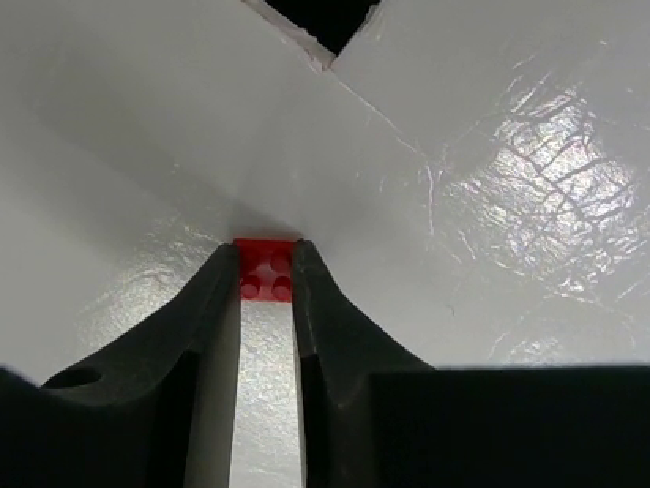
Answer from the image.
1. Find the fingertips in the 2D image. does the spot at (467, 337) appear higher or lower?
lower
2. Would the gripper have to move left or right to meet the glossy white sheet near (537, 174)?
right
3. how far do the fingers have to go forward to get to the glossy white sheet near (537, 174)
roughly 0.8 cm
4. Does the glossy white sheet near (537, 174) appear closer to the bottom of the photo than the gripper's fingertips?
no
